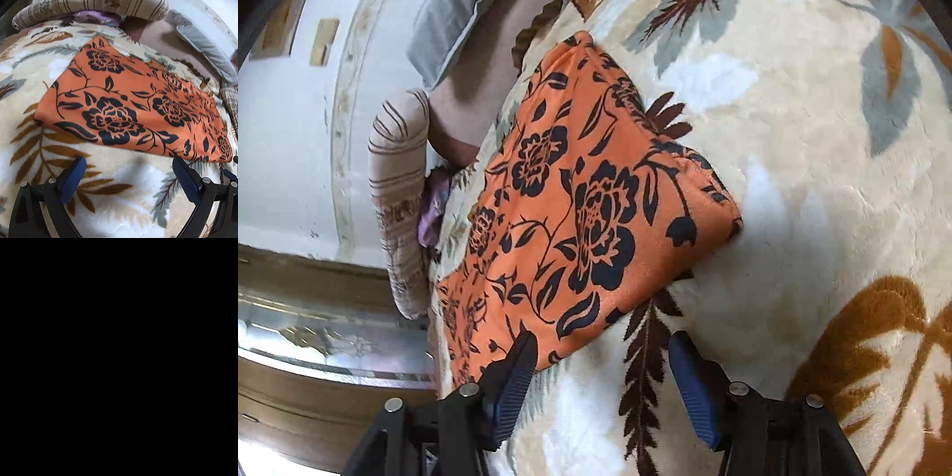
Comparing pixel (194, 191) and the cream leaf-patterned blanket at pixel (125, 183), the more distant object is the cream leaf-patterned blanket at pixel (125, 183).
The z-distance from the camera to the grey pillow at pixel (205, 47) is 36.1 centimetres.
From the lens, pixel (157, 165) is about 14.0 centimetres away.
